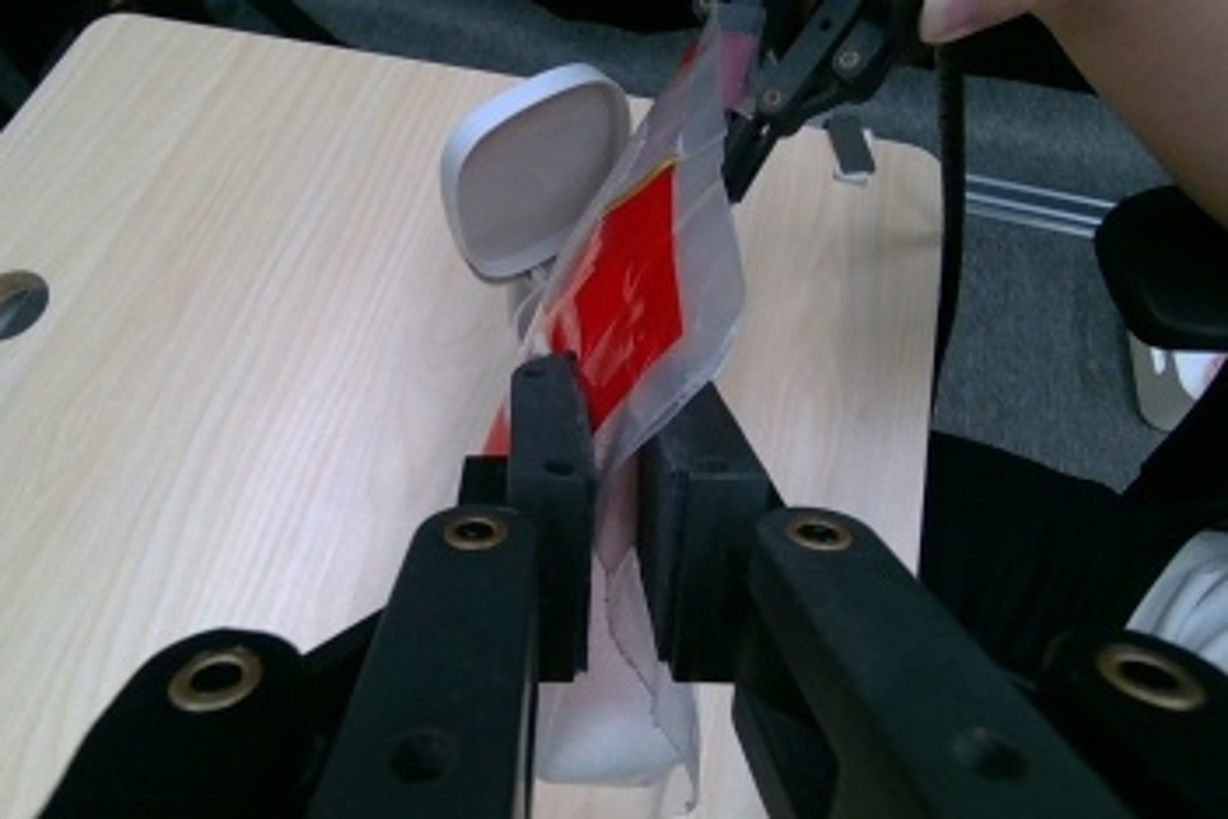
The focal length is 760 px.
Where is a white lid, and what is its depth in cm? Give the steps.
Pixel: (533, 148)
Edge pixels: (462, 255), (586, 68)
Size in the image = √((586 - 462)² + (255 - 68)²) = 224 px
True size ≈ 7.7 cm
Depth = focal length × true size / size in the image = 760 × 7.7 / 224 = 26.1 cm
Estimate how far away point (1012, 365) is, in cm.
108.4
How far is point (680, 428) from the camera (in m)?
0.093
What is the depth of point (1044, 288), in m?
1.142
